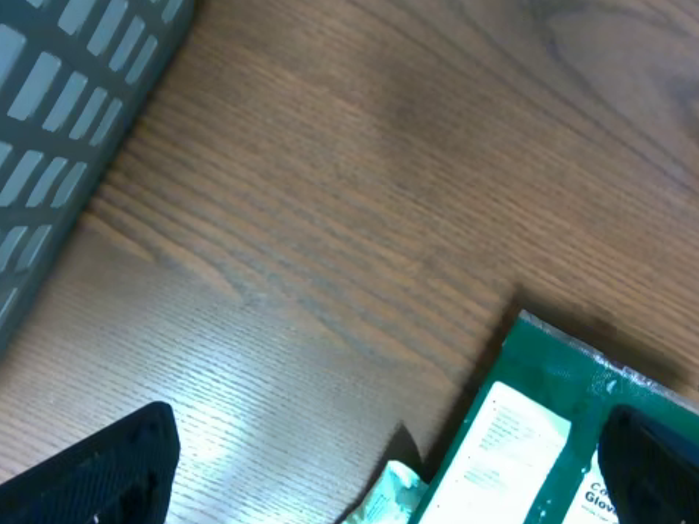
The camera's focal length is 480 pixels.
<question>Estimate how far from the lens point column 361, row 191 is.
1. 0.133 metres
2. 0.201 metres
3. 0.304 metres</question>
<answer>3. 0.304 metres</answer>
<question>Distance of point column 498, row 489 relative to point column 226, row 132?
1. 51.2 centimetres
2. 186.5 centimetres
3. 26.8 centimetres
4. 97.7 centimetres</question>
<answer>3. 26.8 centimetres</answer>
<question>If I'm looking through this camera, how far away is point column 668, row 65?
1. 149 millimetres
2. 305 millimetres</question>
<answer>2. 305 millimetres</answer>
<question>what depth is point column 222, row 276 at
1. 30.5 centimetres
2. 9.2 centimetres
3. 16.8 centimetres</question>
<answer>1. 30.5 centimetres</answer>
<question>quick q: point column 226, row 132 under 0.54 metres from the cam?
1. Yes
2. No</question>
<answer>1. Yes</answer>
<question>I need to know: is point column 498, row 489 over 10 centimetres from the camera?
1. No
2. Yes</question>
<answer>2. Yes</answer>
